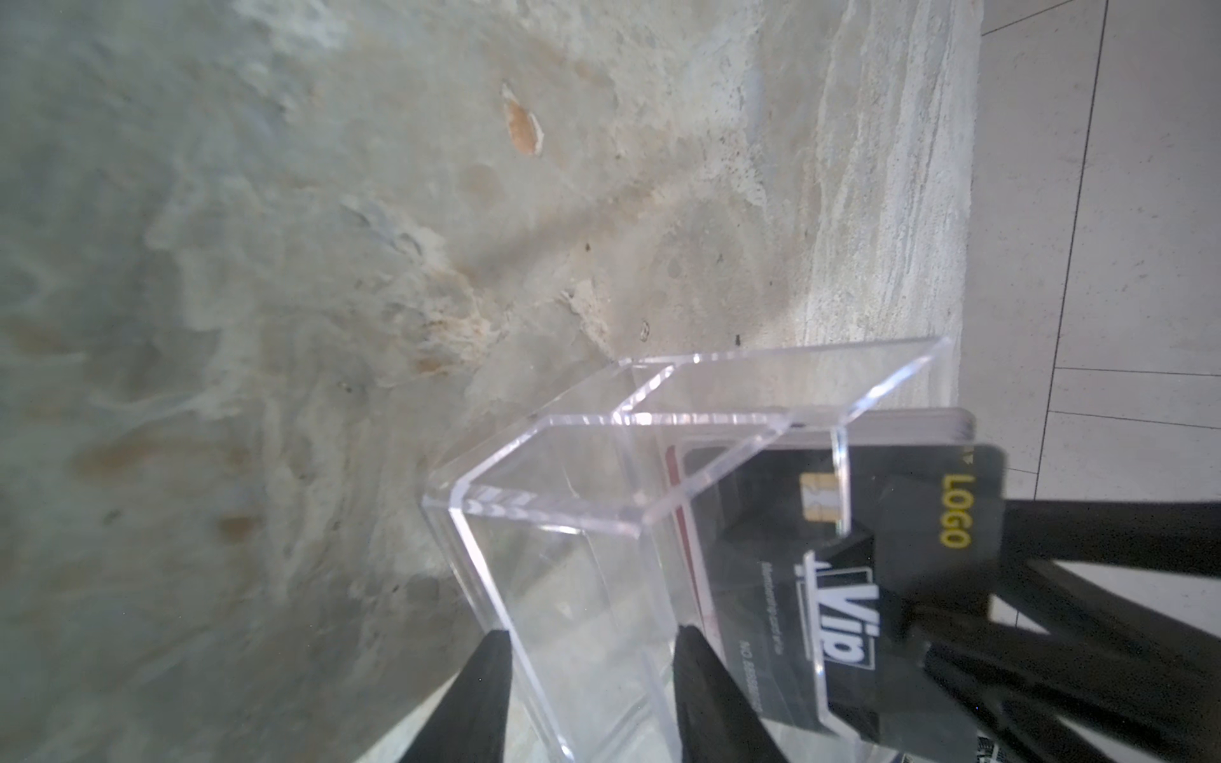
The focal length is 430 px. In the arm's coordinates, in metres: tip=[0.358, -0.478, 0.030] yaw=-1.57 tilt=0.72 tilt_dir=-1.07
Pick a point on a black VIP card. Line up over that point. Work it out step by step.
Black VIP card: pixel (860, 594)
Going straight down, the gripper lands at: (544, 609)
Error right in the image ≈ 0.042 m
Error up in the image ≈ 0.014 m
Image right, in the arm's axes = (cos(yaw), sin(yaw)) = (cos(-1.57), sin(-1.57)) = (0.001, -1.000)
Image up, in the arm's axes = (-sin(yaw), cos(yaw)) = (1.000, 0.001)
Move = error right * image right + error up * image up = 0.042 * (0.001, -1.000) + 0.014 * (1.000, 0.001) = (0.014, -0.042) m
New position = tip + move = (0.358, -0.478) + (0.014, -0.042) = (0.372, -0.520) m
Length of the move = sqrt(0.014^2 + (-0.042)^2) = 0.044 m
Lined up before the move (within 0.02 m)? 0.044 >= 0.02, so no
